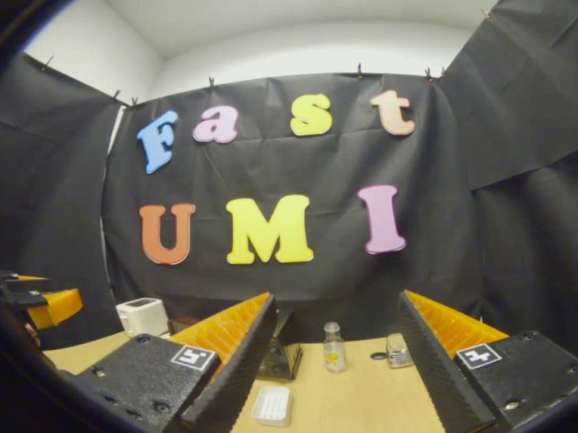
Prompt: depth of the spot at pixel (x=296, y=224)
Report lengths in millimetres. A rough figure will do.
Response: 964 mm

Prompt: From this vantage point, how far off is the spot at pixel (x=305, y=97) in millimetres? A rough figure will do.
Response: 1040 mm

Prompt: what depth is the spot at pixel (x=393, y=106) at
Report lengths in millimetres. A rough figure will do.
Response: 970 mm

